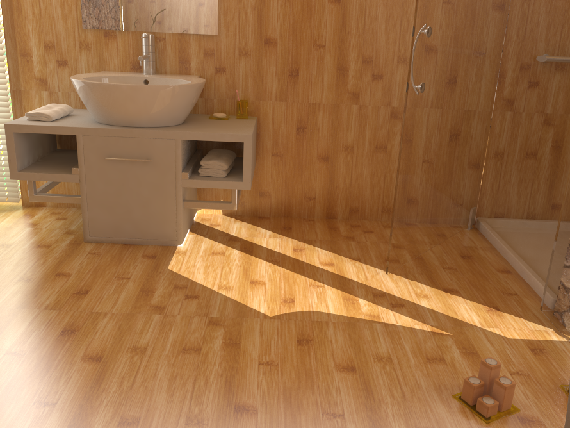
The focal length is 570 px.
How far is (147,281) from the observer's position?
7.90ft

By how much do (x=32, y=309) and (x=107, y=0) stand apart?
1623 millimetres

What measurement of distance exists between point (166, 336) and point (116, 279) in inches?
20.6

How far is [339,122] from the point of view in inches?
121

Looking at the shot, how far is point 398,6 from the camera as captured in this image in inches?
114

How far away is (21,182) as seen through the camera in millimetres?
3191

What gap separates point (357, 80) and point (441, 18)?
733mm

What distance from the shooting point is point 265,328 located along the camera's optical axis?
2094 mm

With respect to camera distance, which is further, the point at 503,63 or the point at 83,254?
the point at 503,63

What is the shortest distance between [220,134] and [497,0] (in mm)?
1485

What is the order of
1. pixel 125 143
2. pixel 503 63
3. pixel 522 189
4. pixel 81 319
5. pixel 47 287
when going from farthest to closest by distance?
pixel 522 189 > pixel 503 63 > pixel 125 143 > pixel 47 287 > pixel 81 319

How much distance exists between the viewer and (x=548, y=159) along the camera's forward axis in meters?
3.16

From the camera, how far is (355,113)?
3.07 metres

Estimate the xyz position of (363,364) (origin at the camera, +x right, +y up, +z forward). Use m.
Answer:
(0.26, -0.50, 1.90)

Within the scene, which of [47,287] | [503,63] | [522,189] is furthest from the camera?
[522,189]

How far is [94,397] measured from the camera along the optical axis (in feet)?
5.51

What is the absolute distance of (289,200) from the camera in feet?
10.6

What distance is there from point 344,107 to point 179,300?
1423mm

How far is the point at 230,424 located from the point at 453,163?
5.77 feet

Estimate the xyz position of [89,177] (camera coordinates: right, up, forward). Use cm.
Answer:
(-92, 17, 267)

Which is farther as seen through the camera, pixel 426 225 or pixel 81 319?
pixel 426 225

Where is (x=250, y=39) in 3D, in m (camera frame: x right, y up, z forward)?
(-0.18, 0.91, 2.94)

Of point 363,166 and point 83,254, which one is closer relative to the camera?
point 83,254
